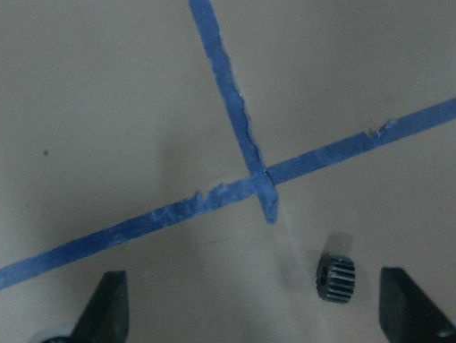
**What is the distance between the camera and the small black toothed gear in centimetres? No need to be exact. Digits only.**
20

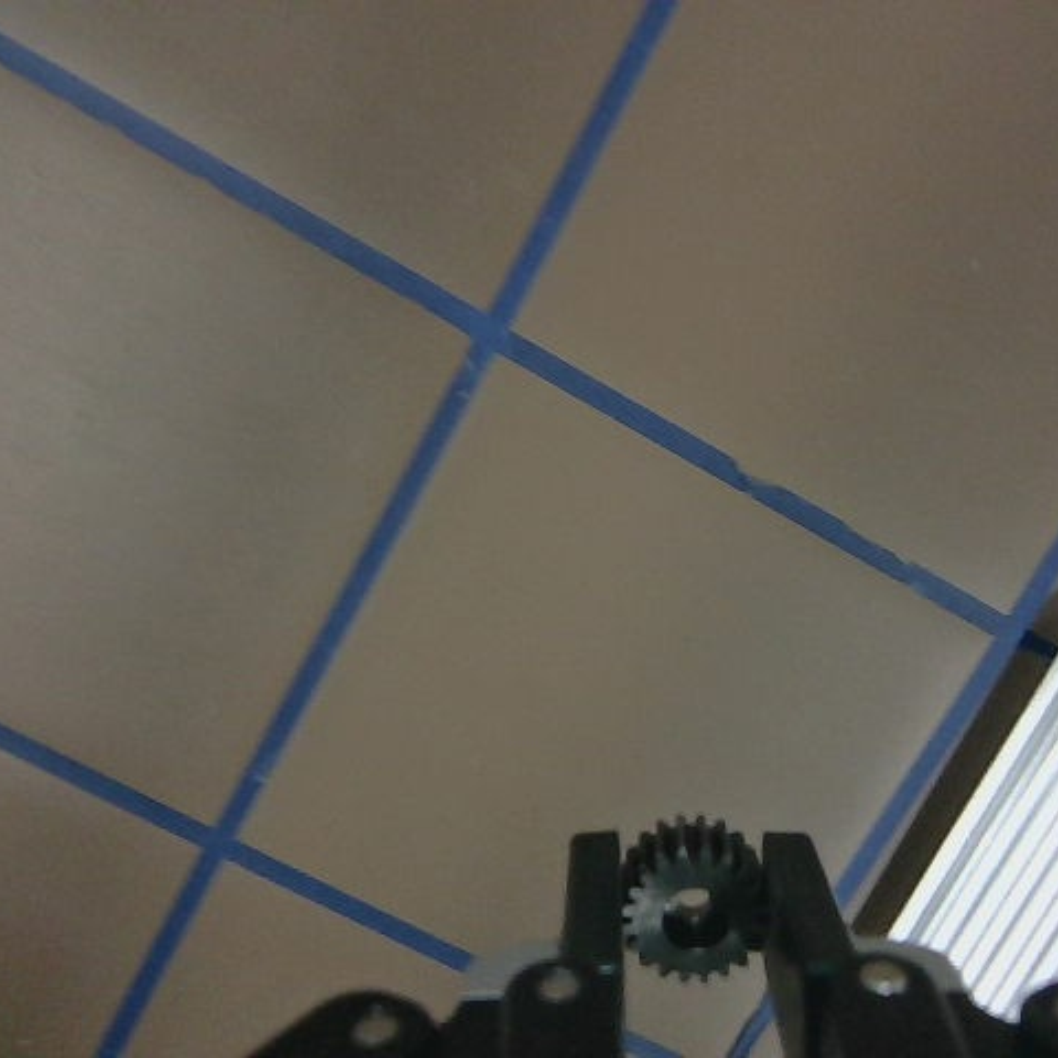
**What is the distance between the camera and the gear in centimetres? No need to be exact. Digits only.**
14

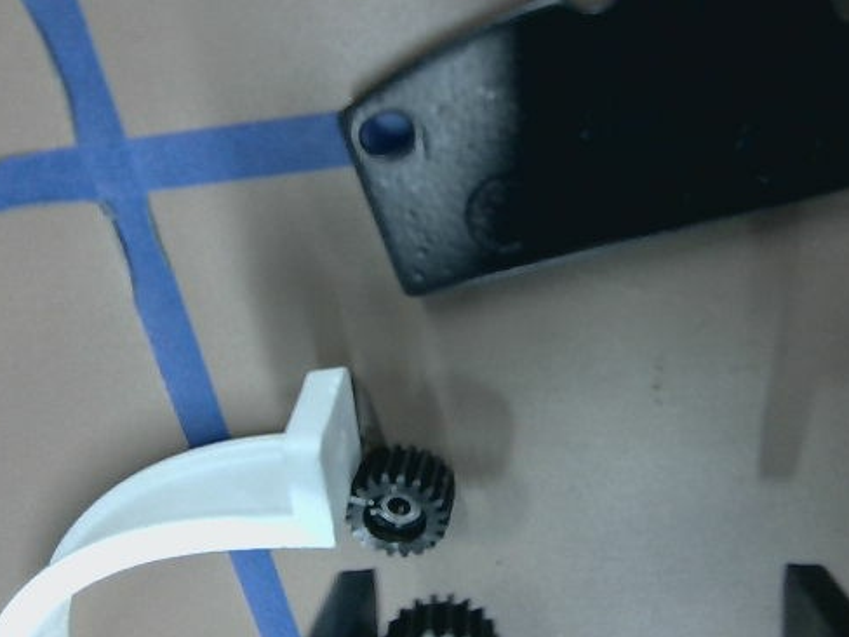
**What is the distance between the camera and the gear seen at 402,488 in centimetres? No need to be exact. Digits only.**
16

